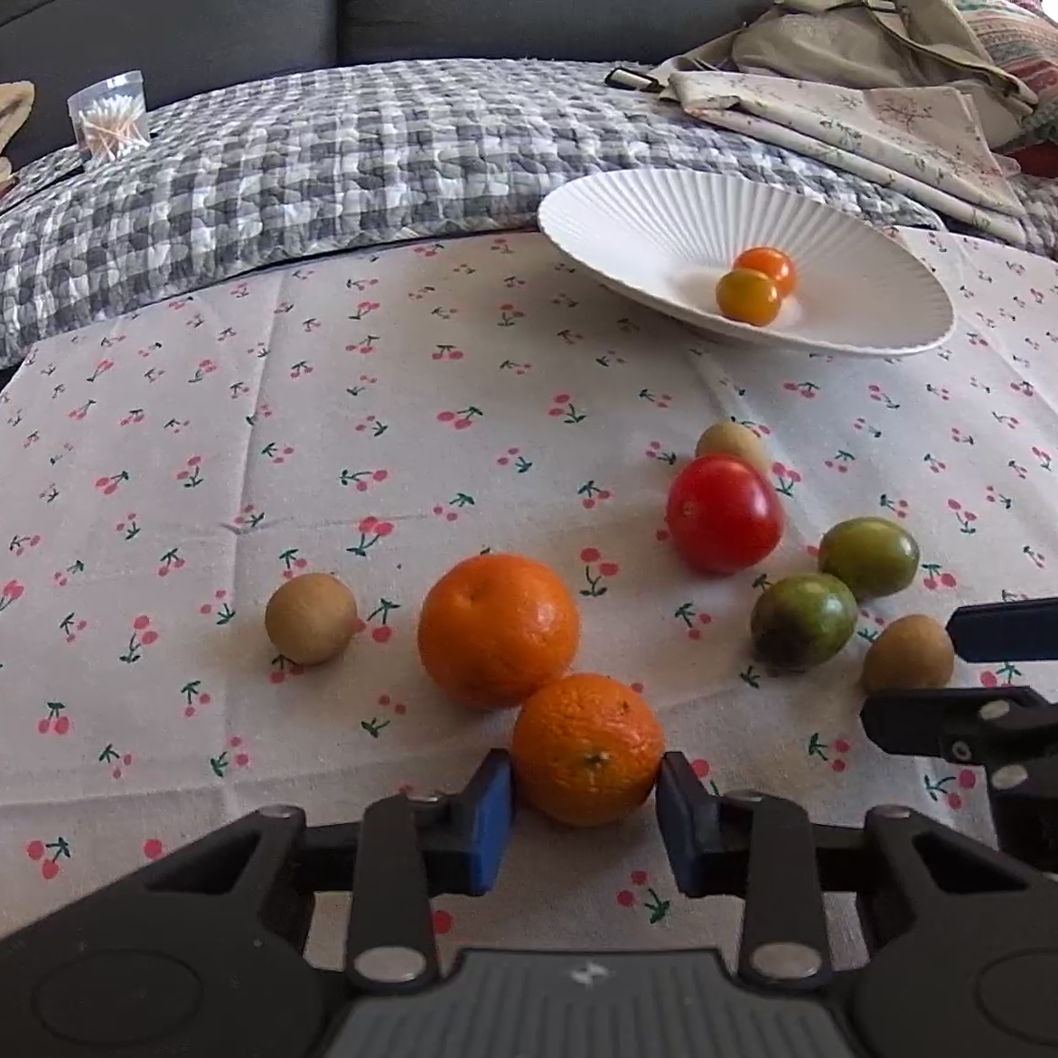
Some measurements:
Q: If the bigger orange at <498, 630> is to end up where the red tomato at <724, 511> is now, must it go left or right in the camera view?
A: right
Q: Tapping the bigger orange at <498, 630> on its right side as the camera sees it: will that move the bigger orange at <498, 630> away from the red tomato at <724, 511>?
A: yes
